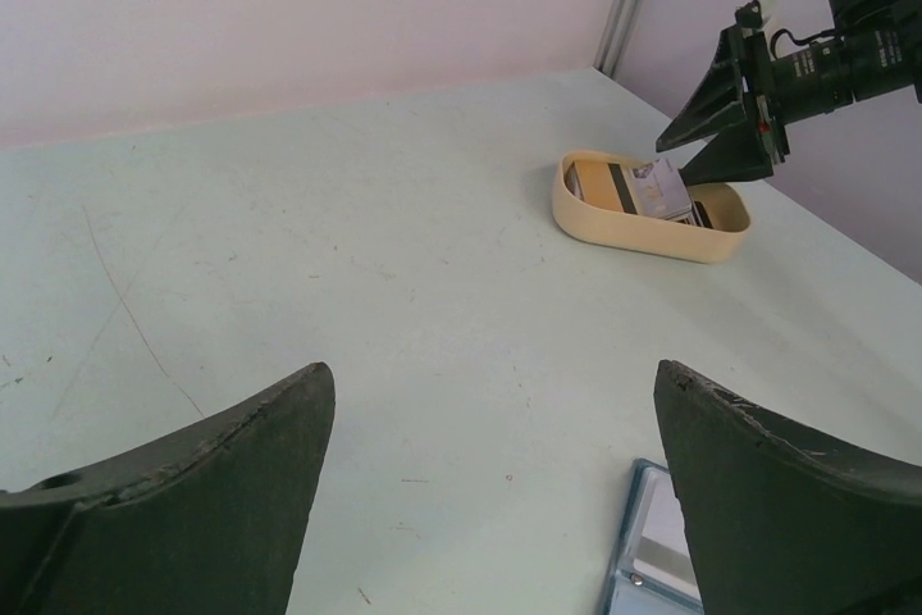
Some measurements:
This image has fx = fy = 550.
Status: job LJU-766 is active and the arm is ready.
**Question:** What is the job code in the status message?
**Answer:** LJU-766

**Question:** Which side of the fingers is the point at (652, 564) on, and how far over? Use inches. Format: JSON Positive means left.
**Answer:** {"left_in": -3.4}

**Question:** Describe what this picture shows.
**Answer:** A black robot gripper reaches down to a small box in a beige oval tray on a pale, scratched table, seen from between two dark gripper fingers.

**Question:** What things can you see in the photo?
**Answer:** A table, a beige tray with small boxes in it, a black robot gripper, a blue-edged object and two dark gripper fingers in front.

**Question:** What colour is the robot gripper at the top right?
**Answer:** Black

